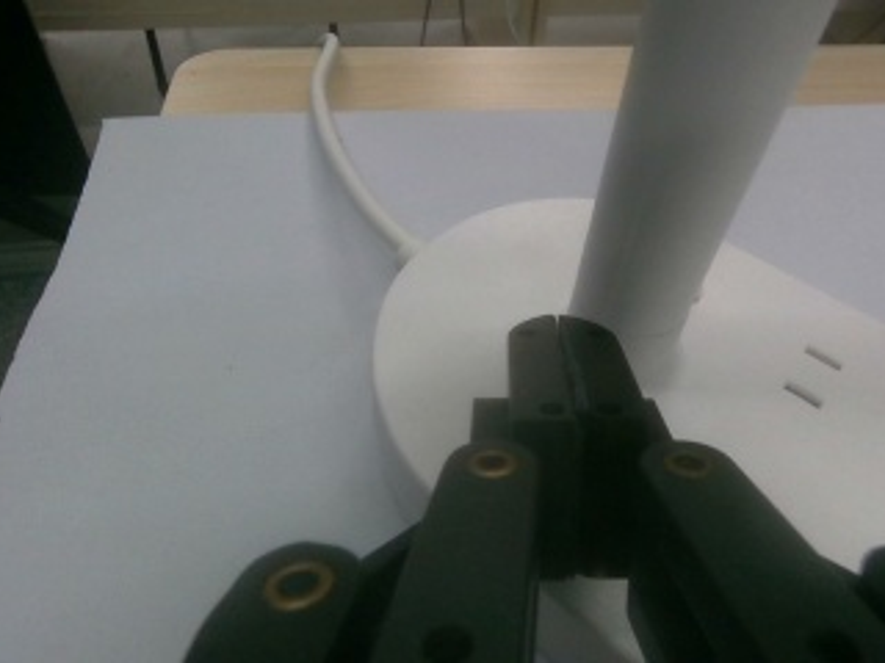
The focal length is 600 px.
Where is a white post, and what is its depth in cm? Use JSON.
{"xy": [723, 48], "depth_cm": 7.1}
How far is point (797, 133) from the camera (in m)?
0.25
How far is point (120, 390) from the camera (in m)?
0.15
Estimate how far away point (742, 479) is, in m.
0.07
